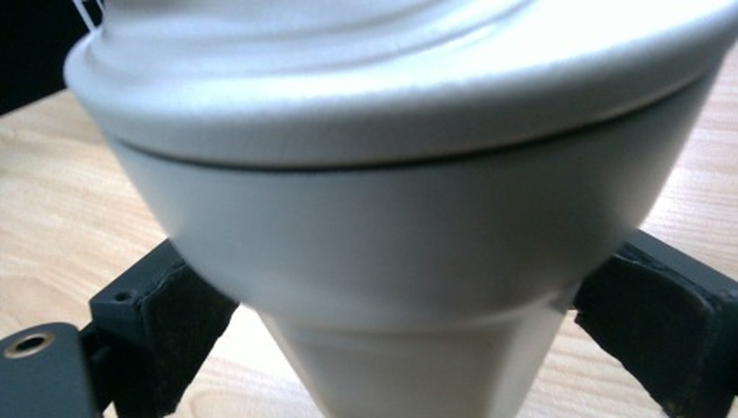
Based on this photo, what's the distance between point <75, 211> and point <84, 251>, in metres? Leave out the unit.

0.059

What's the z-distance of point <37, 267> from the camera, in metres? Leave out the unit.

0.245

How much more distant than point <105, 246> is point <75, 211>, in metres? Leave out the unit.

0.038

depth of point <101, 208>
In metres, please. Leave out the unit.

0.288

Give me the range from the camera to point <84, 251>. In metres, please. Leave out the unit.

0.251

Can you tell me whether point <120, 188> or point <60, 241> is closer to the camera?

point <60, 241>

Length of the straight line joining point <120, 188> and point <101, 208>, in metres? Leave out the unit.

0.023

